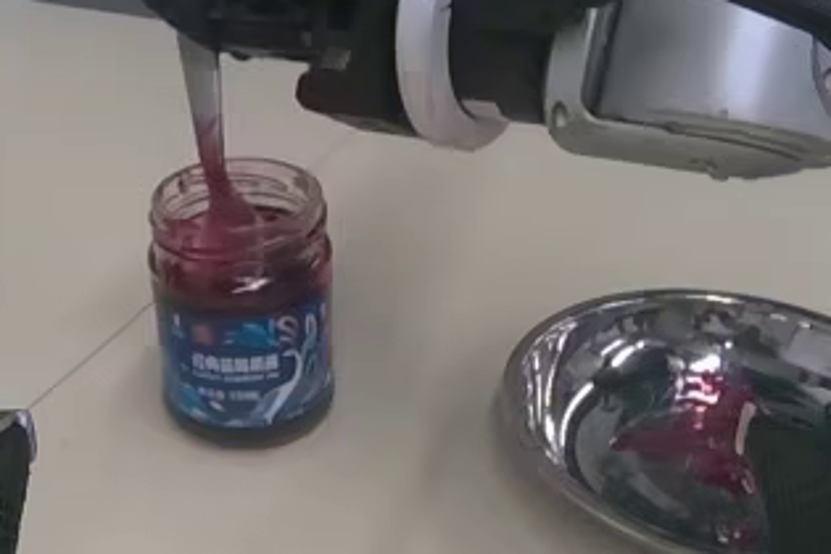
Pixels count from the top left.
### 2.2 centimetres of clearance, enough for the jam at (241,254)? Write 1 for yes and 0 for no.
0

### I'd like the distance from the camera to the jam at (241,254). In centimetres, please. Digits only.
29.9

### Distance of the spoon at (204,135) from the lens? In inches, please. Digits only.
13.1

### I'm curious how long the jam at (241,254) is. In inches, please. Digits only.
3.5

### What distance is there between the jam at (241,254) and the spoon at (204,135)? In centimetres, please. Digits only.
5.5

